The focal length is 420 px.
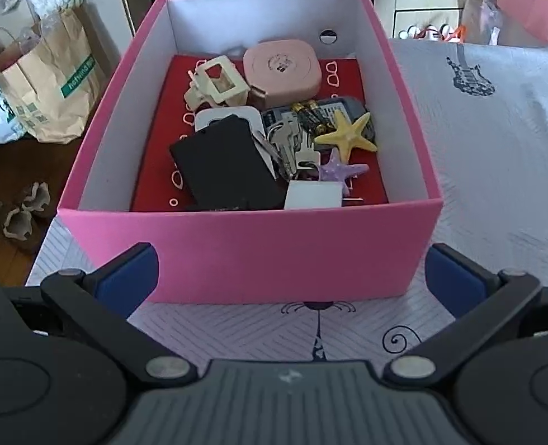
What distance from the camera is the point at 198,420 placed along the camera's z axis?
0.178 feet

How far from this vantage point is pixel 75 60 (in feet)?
3.488

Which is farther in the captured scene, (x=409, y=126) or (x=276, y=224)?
(x=409, y=126)

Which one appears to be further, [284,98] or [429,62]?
[429,62]

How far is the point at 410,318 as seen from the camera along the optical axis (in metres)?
0.269

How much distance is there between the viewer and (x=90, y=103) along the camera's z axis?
1139 millimetres

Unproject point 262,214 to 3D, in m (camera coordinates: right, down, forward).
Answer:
(-0.005, -0.004, 0.198)

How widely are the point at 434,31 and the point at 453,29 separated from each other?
0.072 meters

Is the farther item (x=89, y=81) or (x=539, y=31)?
(x=89, y=81)

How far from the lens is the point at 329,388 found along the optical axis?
0.197 feet

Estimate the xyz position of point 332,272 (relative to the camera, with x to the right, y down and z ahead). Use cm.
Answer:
(3.4, 3.0, 24.5)

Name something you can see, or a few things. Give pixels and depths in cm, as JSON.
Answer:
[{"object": "black wallet", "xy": [222, 162], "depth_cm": 31.1}, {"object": "cloth-covered table", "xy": [532, 139], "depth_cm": 35.5}, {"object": "yellow starfish", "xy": [346, 135], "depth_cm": 33.9}, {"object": "white block", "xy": [310, 194], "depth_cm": 29.8}, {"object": "pink box", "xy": [250, 245], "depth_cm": 22.0}, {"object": "purple starfish", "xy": [340, 171], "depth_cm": 32.6}]

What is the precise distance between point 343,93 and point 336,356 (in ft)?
0.830

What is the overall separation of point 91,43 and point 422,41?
1.168 m

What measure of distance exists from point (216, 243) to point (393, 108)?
0.155 metres

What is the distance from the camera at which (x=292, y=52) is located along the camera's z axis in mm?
380

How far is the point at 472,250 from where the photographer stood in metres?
0.295

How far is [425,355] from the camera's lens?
6.6 centimetres
